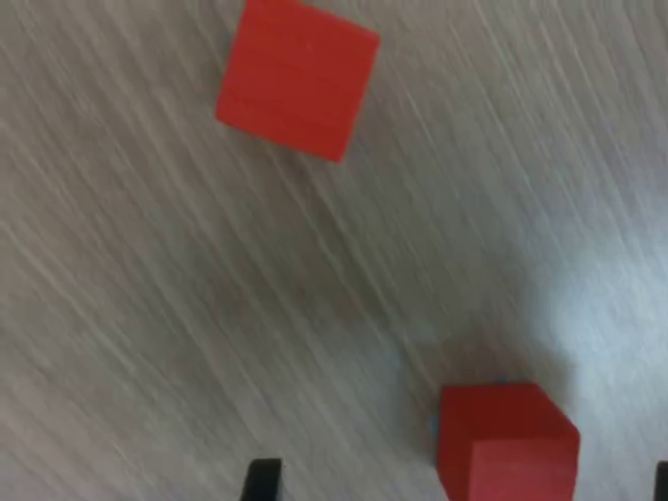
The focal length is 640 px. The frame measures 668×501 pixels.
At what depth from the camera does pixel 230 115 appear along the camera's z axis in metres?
0.119

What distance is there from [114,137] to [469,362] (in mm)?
102

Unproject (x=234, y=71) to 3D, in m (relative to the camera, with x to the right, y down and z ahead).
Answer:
(-0.018, -0.033, 0.117)

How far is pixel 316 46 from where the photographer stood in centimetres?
11.7

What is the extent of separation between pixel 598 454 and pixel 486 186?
82 millimetres

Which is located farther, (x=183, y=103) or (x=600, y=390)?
(x=600, y=390)

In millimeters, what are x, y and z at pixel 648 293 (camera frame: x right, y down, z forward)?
(81, 11, 165)

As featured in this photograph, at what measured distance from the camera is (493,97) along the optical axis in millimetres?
149

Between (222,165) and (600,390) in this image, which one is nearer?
(222,165)

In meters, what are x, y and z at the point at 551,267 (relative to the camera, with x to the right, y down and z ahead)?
(0.055, 0.004, 0.161)

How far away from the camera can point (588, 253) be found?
6.33 inches

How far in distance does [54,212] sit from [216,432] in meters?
0.066

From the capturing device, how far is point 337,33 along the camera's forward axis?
0.382 feet

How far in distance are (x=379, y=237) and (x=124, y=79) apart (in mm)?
68

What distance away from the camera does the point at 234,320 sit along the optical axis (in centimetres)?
15.6

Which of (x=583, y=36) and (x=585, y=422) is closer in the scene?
(x=583, y=36)

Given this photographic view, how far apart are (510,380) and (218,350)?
0.076m

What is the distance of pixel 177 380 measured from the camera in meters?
0.158

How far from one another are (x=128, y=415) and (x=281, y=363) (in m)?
0.040

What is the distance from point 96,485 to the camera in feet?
0.536

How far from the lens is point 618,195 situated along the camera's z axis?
15.8 cm
